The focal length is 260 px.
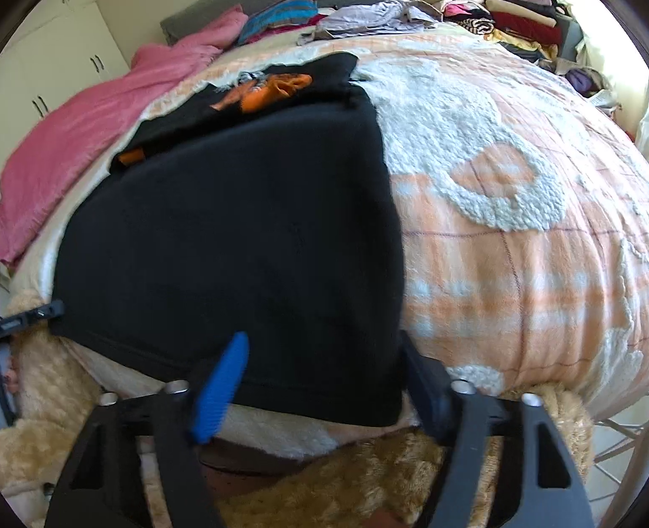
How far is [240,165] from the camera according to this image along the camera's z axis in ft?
0.560

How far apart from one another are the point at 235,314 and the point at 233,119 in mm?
215

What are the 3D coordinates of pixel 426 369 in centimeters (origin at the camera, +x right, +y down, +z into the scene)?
(3.7, 3.8, 8.3)

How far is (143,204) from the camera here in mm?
190

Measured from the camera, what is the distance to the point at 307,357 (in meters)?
0.114

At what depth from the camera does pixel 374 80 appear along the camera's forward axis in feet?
0.838

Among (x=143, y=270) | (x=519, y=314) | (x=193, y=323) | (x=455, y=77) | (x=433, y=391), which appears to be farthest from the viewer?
(x=455, y=77)

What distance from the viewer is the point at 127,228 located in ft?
0.603

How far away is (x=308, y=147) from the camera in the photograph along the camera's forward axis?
0.521 feet

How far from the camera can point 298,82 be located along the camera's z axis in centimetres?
23.7

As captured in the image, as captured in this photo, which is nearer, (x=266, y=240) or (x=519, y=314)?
(x=519, y=314)

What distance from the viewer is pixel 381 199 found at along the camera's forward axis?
13.0 centimetres

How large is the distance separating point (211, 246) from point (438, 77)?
315mm

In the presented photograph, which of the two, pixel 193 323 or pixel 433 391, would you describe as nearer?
pixel 433 391

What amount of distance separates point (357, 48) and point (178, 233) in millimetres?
523

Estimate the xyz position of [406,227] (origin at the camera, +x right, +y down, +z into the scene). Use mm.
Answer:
(44, -19, 132)

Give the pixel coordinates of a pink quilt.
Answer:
[90,140]

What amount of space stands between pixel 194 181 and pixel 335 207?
0.120 m
